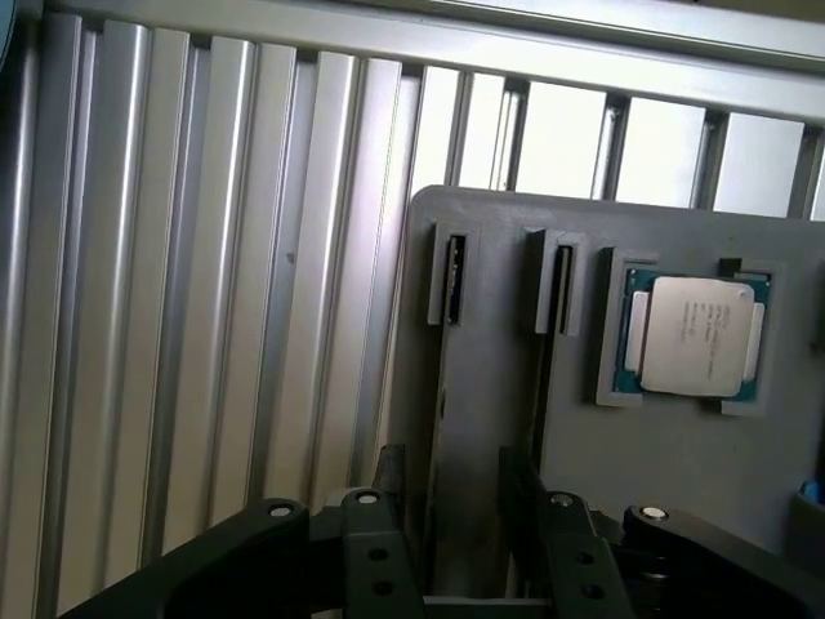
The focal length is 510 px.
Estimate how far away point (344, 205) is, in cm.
19.9
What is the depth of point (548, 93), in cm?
19.5
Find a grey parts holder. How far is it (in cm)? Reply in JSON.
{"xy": [511, 315], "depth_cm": 19.2}
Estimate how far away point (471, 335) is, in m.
0.193
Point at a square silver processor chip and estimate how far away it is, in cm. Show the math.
Location: (698, 335)
Edge pixels: (689, 395), (704, 279)
Apparent size = √((704 - 689)² + (395 - 279)²) = 117 px
Physical size ≈ 4.2 cm
Distance = focal length · physical size / apparent size = 510 · 4.2 / 117 = 18.3 cm
